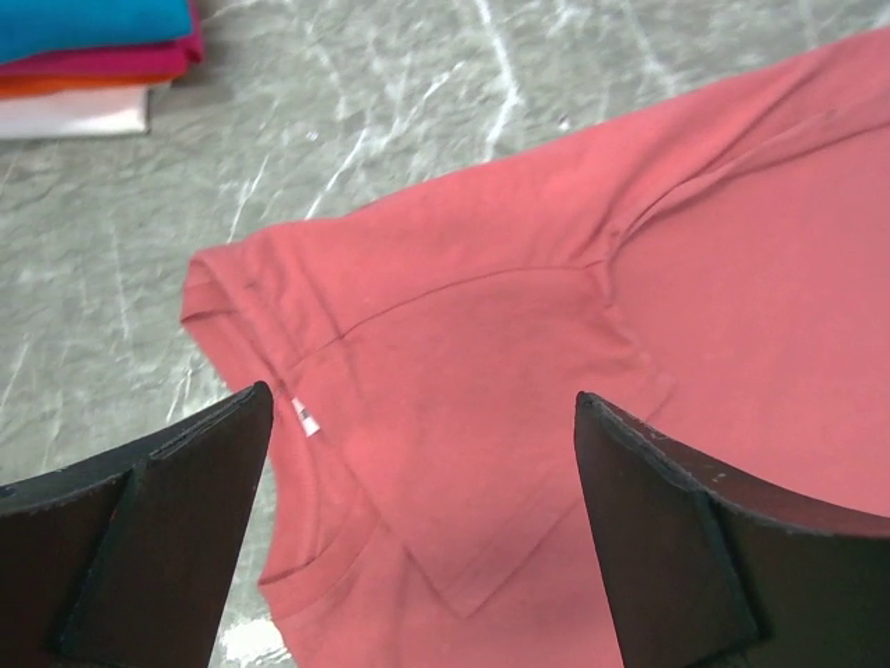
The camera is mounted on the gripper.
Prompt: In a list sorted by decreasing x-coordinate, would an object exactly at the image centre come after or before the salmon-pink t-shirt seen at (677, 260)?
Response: After

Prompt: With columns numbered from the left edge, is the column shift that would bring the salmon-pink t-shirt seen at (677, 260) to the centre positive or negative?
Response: Negative

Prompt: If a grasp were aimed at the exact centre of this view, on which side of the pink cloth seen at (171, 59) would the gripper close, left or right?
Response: Right

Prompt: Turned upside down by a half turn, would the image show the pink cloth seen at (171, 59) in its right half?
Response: Yes

